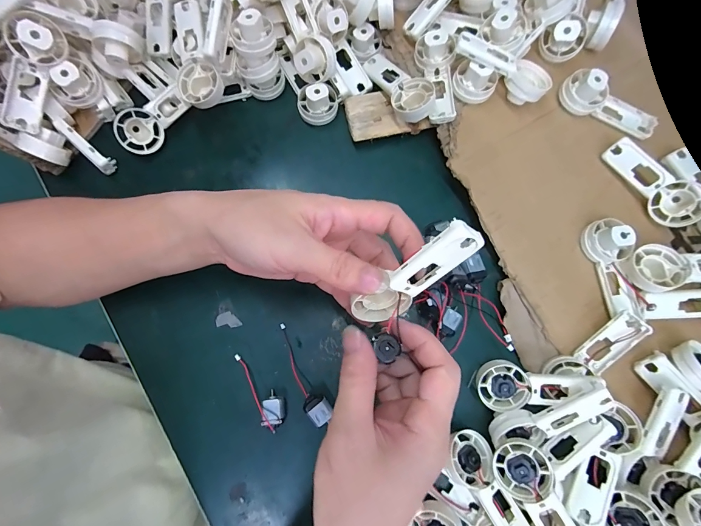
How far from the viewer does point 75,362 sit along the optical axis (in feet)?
0.994

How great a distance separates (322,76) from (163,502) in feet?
1.323

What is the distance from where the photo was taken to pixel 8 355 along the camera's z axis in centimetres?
25.3

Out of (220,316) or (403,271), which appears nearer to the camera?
(403,271)

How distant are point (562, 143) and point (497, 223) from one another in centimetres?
10.5

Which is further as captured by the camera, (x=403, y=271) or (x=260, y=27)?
(x=260, y=27)

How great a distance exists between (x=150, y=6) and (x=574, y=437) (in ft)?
1.768

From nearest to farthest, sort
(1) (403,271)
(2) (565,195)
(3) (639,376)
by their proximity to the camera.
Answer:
1. (1) (403,271)
2. (3) (639,376)
3. (2) (565,195)

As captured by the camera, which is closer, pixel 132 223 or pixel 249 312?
pixel 132 223

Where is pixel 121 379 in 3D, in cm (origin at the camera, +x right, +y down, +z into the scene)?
(-21.6, 11.1, 33.0)

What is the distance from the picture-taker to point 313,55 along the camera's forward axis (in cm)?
31.5

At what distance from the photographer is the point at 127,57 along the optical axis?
1.032 feet

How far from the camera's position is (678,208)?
318mm

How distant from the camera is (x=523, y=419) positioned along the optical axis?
10.66 inches

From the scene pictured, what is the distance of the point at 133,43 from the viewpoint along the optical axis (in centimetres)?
31.7

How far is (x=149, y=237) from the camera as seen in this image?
9.26 inches

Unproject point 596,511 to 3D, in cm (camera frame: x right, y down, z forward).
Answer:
(17.7, 17.8, 25.0)

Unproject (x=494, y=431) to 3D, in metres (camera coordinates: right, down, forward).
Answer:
(0.114, 0.134, 0.277)

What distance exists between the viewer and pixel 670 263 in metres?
0.293

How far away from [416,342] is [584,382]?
162 millimetres

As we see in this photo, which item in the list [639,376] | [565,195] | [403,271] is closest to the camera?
[403,271]

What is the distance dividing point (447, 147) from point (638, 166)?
16.7 cm

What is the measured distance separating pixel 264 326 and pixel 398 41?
315mm
